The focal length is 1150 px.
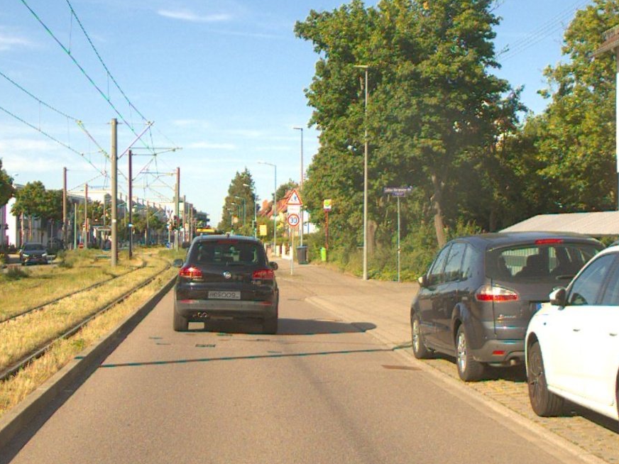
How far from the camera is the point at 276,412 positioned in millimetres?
10566

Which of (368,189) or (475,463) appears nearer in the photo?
(475,463)

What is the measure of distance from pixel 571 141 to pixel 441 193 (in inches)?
332

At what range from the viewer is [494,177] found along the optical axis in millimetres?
52108

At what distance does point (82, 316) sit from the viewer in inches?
888

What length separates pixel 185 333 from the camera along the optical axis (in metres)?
19.4

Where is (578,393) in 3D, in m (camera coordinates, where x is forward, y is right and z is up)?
(9.63, 2.22, -1.27)

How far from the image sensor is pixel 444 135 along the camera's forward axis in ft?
156

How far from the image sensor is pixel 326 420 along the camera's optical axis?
33.7 ft

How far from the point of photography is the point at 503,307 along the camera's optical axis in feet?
41.2

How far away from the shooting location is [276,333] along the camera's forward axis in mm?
19721

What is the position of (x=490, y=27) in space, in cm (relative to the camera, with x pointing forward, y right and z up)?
(4758, 738, 802)

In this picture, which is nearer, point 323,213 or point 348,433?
point 348,433

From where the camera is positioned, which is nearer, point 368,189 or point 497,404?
point 497,404

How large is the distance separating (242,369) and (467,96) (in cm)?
3261

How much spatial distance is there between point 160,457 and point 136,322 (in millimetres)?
13648

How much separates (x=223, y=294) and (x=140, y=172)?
59.0 metres

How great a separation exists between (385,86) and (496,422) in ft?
124

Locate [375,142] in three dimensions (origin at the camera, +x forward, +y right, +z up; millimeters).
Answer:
(48057, 2726, 3536)

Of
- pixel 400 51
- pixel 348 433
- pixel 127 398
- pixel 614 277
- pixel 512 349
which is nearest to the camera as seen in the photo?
pixel 614 277

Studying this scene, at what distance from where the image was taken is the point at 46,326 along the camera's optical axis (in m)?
19.4

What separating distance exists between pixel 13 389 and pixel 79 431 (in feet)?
8.71

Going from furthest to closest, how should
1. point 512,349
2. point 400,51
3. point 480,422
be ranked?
point 400,51 → point 512,349 → point 480,422
